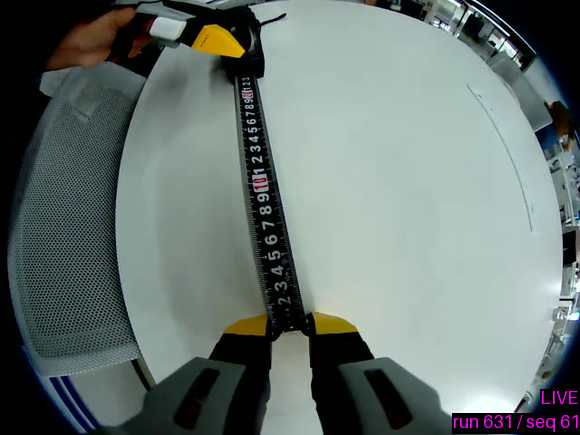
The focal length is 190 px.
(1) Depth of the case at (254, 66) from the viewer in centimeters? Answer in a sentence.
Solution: The case at (254, 66) lies at roughly 14.8 cm from the camera.
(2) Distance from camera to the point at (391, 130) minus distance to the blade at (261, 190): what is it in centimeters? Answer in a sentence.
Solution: The difference in camera distance, the point at (391, 130) minus the blade at (261, 190), is 2.4 cm.
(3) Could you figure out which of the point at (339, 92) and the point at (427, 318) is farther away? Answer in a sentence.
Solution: Given the point at (339, 92) and the point at (427, 318), the farther one from the lens is the point at (339, 92).
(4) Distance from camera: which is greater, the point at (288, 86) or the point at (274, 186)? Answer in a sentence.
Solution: Comparing the point at (274, 186) and the point at (288, 86), the more distant object is the point at (288, 86).
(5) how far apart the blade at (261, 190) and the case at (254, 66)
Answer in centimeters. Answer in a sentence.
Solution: Taking depth into account, the blade at (261, 190) and the case at (254, 66) are 14.6 cm apart.
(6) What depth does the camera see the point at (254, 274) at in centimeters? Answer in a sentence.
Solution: In this image, the depth of the point at (254, 274) is roughly 13.4 cm.
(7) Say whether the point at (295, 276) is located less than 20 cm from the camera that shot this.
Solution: Yes
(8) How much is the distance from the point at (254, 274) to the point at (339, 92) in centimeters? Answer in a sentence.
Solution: Measured in 3D, the distance from the point at (254, 274) to the point at (339, 92) is 18.9 cm.
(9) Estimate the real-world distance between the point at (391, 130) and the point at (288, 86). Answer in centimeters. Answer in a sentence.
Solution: distance from the point at (391, 130) to the point at (288, 86) is roughly 11.3 cm
